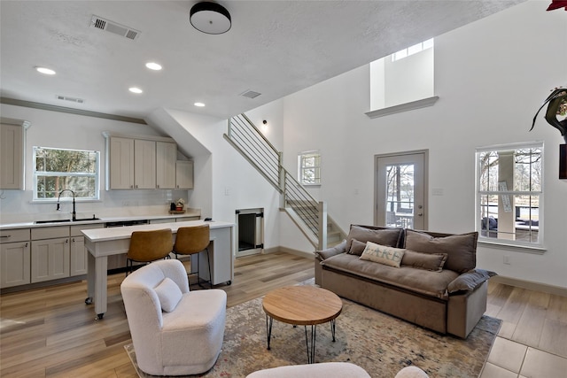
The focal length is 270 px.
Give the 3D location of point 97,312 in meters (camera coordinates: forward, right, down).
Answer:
(2.93, -2.02, 1.35)

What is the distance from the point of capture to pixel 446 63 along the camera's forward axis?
4.48m

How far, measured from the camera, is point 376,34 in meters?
2.34

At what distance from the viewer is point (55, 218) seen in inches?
173

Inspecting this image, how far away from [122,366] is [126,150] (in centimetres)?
375

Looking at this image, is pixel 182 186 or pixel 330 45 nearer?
pixel 330 45

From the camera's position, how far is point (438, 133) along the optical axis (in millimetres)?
4562

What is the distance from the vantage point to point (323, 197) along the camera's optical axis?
20.2 ft

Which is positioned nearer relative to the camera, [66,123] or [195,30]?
[195,30]

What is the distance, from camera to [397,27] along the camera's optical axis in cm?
222

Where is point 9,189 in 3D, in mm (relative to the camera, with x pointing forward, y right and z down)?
(4023, -4089, 13)

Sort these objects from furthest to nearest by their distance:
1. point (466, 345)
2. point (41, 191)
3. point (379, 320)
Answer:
point (41, 191) > point (379, 320) > point (466, 345)

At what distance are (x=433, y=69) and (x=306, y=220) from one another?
373cm

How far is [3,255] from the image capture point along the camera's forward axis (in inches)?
141

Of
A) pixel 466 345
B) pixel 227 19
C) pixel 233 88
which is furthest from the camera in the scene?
pixel 233 88

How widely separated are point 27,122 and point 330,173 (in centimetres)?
534

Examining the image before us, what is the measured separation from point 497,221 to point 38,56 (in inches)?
246

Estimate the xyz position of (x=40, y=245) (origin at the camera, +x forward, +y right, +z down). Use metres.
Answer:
(3.80, -3.43, 0.80)

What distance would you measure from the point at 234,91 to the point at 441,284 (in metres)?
3.45

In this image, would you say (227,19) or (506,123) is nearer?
(227,19)

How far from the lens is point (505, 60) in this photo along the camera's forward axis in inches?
154

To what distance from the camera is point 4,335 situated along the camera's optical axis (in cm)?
264

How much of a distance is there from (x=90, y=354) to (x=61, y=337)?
537 millimetres
